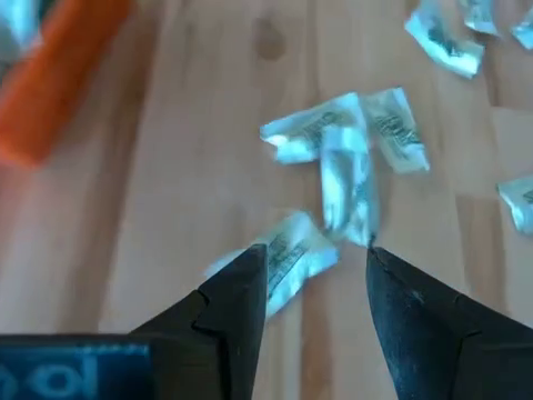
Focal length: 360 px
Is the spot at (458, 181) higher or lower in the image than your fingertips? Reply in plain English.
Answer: The spot at (458, 181) is higher in the image.
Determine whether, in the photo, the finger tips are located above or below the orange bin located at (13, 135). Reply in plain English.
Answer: The finger tips appear below the orange bin located at (13, 135) in the photo.
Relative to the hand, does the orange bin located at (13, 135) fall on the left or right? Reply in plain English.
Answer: Going by the photo, left.
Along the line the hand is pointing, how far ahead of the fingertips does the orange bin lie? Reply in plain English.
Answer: 3.9 centimetres in the pointing direction.
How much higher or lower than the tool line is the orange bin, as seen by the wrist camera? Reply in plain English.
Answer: 3.3 centimetres up in the wrist view.
